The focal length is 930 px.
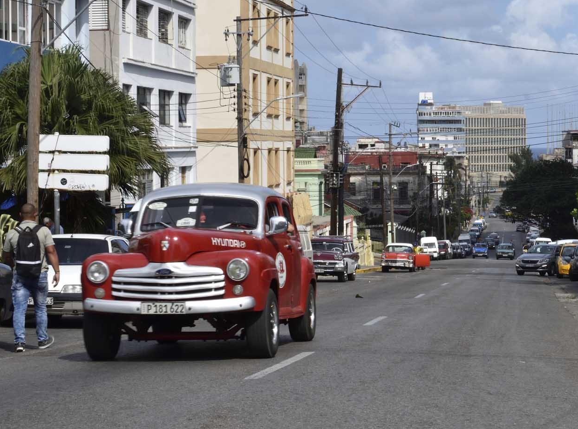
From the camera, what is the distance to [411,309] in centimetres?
2090

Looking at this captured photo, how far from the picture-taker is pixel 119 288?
10078 millimetres

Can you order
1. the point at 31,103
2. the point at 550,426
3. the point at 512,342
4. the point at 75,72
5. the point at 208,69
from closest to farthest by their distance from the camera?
the point at 550,426, the point at 512,342, the point at 31,103, the point at 75,72, the point at 208,69

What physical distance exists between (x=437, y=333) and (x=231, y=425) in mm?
8374

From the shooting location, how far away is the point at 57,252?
57.2ft

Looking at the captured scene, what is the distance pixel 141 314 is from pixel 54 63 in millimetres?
15254

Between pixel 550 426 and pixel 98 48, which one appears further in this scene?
pixel 98 48

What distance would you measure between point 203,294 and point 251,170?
126 feet

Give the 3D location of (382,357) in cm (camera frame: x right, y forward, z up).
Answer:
(114, 1130, -173)

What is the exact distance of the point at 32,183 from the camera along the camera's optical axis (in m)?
19.1

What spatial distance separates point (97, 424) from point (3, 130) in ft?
56.8

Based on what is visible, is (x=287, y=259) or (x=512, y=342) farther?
(x=512, y=342)

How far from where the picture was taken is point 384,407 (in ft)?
25.6

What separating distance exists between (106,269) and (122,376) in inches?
49.5

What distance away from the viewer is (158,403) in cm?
787

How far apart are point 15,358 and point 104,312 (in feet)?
7.88

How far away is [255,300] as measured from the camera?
10.1 m

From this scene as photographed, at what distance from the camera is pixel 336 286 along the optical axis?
34.5 m

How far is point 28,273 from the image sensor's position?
12.3 meters

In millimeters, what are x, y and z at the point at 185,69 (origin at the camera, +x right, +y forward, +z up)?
(-4497, 40288, 6292)

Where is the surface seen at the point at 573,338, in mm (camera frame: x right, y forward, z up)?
(4577, 15003, -1996)

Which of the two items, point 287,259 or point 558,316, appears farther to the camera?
point 558,316

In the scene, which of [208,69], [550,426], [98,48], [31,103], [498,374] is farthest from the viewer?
[208,69]
